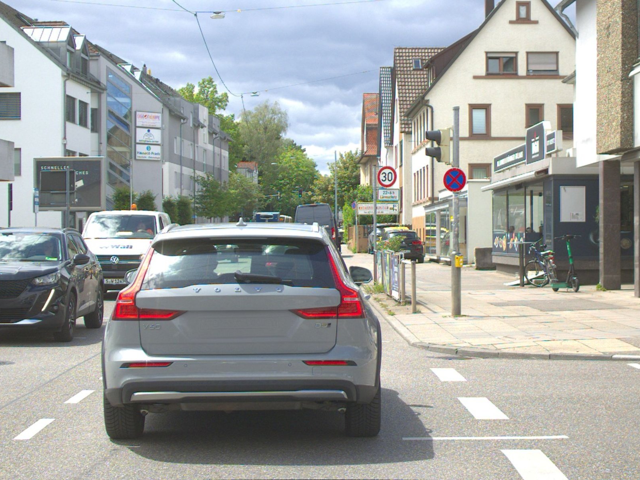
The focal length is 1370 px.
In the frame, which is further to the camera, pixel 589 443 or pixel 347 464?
pixel 589 443

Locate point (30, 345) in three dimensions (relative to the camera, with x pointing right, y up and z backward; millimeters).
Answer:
(-3700, -1341, -17485)

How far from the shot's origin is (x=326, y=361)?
8.25 m

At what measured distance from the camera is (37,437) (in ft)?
30.9

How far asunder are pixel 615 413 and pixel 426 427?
5.31 ft

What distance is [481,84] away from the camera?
66.1 meters

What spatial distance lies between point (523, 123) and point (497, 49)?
3.75 m

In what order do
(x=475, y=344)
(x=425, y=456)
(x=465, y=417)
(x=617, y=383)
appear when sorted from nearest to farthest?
(x=425, y=456), (x=465, y=417), (x=617, y=383), (x=475, y=344)

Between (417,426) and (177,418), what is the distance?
2.00 meters

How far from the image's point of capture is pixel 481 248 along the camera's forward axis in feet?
167

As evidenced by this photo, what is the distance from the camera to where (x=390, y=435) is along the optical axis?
359 inches

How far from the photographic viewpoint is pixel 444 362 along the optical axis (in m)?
15.8

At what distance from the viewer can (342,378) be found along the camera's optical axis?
27.0 feet

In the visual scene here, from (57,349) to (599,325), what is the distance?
26.0 feet

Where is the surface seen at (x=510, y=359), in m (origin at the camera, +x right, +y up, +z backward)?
(2.23, -1.39, -16.12)

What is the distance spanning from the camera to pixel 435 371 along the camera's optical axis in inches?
569

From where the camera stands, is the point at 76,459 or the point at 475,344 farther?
the point at 475,344

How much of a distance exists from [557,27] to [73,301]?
5134cm

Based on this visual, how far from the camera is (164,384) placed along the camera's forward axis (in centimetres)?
815

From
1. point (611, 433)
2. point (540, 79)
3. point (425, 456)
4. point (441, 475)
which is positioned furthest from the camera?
point (540, 79)

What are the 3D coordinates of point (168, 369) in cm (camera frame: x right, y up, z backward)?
(-91, -77, -820)

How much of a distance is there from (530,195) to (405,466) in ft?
121

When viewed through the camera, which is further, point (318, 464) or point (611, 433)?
point (611, 433)
